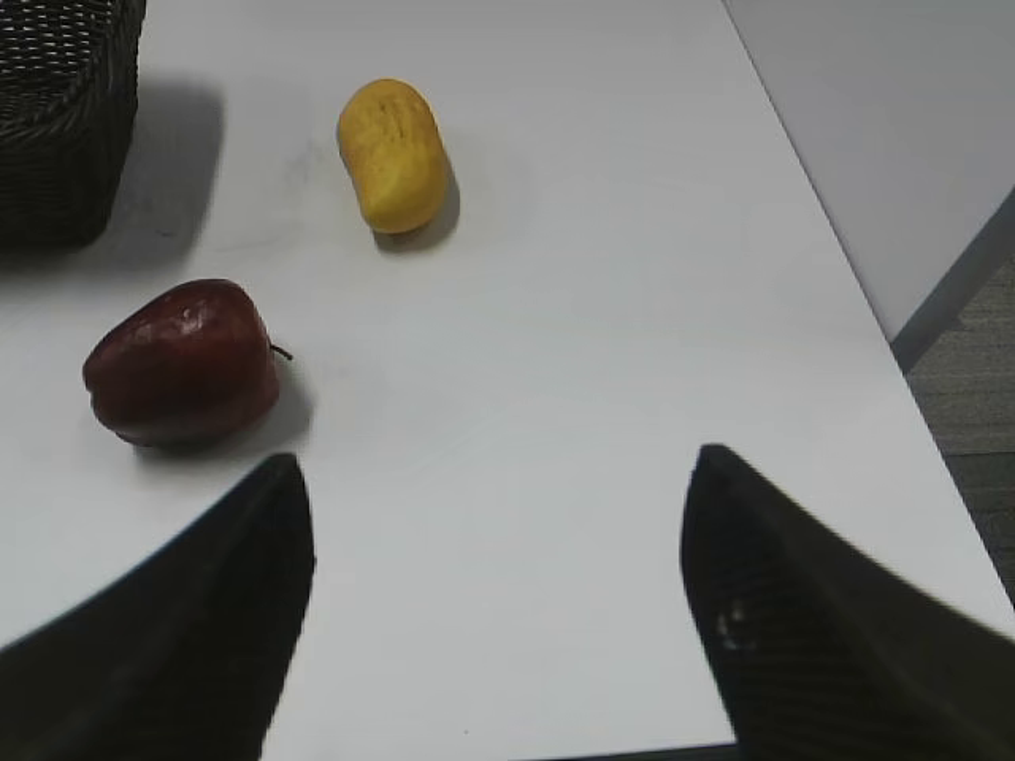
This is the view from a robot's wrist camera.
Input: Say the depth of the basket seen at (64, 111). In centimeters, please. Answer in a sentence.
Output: The basket seen at (64, 111) lies at roughly 37.3 cm from the camera.
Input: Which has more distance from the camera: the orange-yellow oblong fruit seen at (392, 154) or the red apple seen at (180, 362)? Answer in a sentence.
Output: Of the red apple seen at (180, 362) and the orange-yellow oblong fruit seen at (392, 154), the one with the larger depth is the orange-yellow oblong fruit.
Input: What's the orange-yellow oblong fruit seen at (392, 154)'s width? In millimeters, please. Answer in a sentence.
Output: Width-wise, the orange-yellow oblong fruit seen at (392, 154) comes in at 56 mm.
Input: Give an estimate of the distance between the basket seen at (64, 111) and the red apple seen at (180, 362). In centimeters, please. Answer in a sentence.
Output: The distance separating the basket seen at (64, 111) and the red apple seen at (180, 362) is roughly 14.3 cm.
